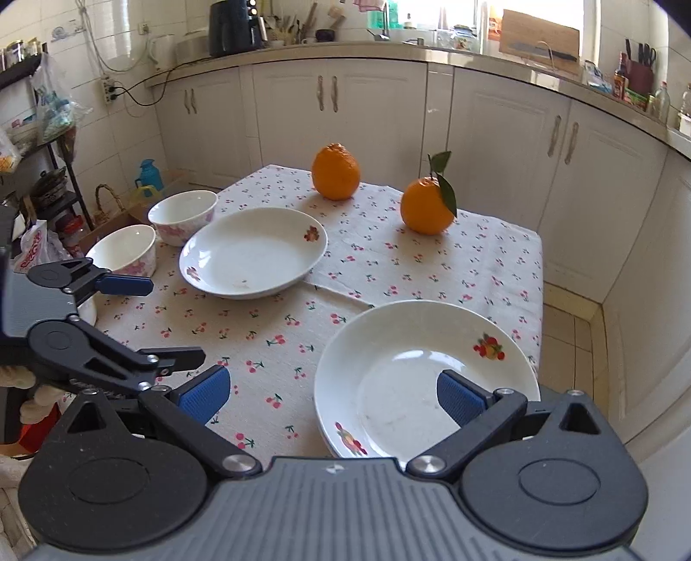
The camera is separated from point [302, 275] by 13.2 in.
Out of point [554, 480] and point [481, 431], the one further from the camera is point [481, 431].
The distance between the camera and point [145, 169] comes out to 58.0 in.
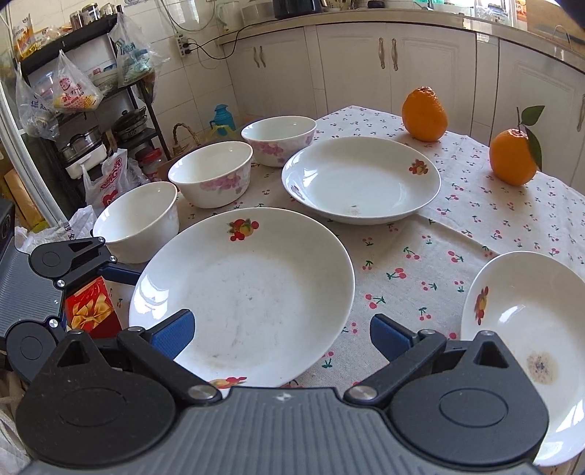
The camera is separated from point [111, 48] by 40.2 in.
Out of point [181, 151] and point [271, 105], the one further from the camera is point [271, 105].
The distance between the camera and point [365, 300] comes out to 8.3 in.
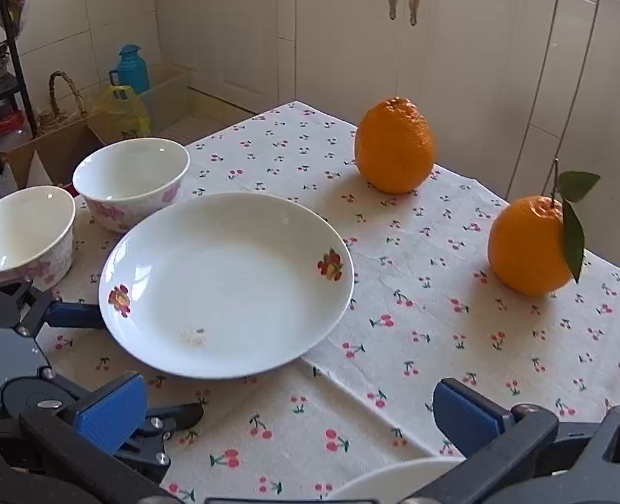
The camera is separated from point [436, 287] by 13.9 in.
Out of point [445, 52] and point [79, 183], the one further from the camera is point [445, 52].
The distance between the camera and point [162, 24] comes out to 67.7 in.
